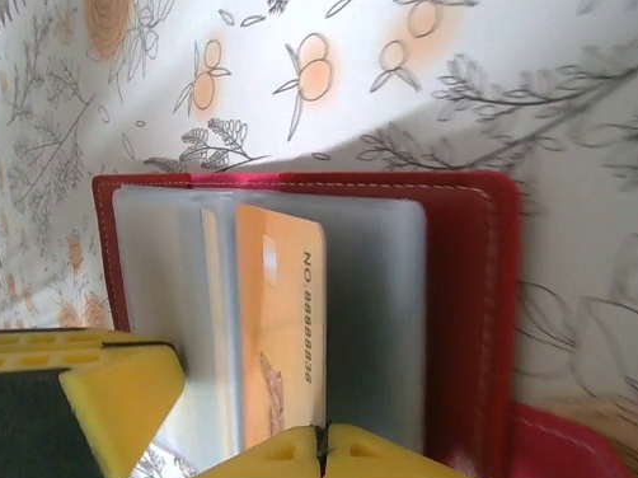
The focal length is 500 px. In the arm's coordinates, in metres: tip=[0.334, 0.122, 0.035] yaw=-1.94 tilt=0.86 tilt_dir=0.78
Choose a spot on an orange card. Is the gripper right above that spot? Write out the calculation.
Orange card: at (280, 326)
Going straight down, the gripper lands at: (373, 426)
Gap right in the picture ≈ -0.016 m
Gap up in the picture ≈ 0.020 m
Picture right, in the arm's axes = (cos(yaw), sin(yaw)) = (cos(-1.94), sin(-1.94)) = (-0.361, -0.933)
Picture up, in the arm's axes = (-sin(yaw), cos(yaw)) = (0.933, -0.361)
Move = gap right × picture right + gap up × picture up = -0.016 × (-0.361, -0.933) + 0.020 × (0.933, -0.361) = (0.024, 0.008) m
Target = tip + move = (0.334, 0.122) + (0.024, 0.008) = (0.358, 0.130) m
Distance to move = √(0.024² + 0.008²) = 0.025 m
Lined up (within 0.02 m)? 0.025 ≥ 0.02, so no
